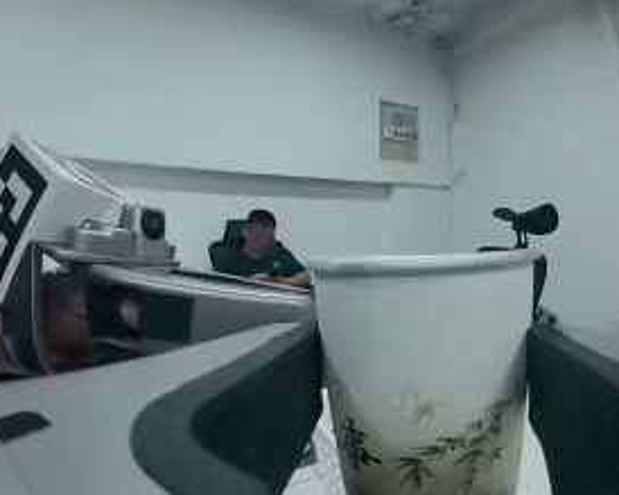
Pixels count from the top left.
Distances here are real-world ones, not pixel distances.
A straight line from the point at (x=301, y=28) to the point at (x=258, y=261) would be 1.94 m long.
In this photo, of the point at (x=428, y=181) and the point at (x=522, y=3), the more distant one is the point at (x=428, y=181).
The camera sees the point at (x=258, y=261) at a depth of 2.48 m.
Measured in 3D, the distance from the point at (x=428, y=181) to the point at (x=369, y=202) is 0.70 m.
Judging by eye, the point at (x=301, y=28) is 2.59 m from the camera.
